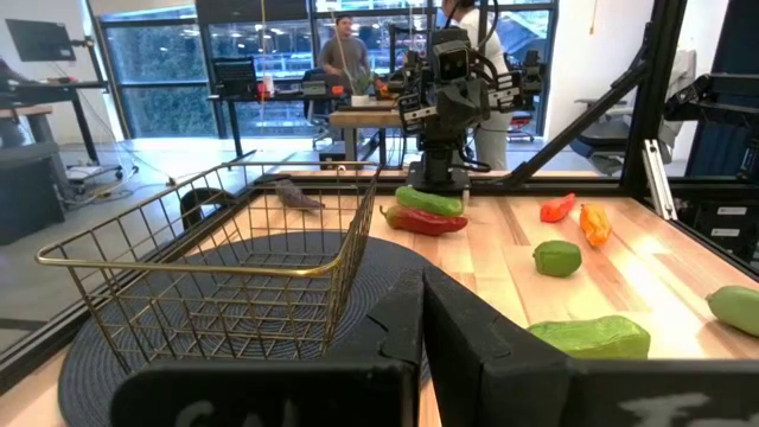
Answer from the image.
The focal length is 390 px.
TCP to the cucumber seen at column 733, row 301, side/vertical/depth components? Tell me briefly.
Shift 0.313 m to the right, 0.138 m down and 0.209 m forward.

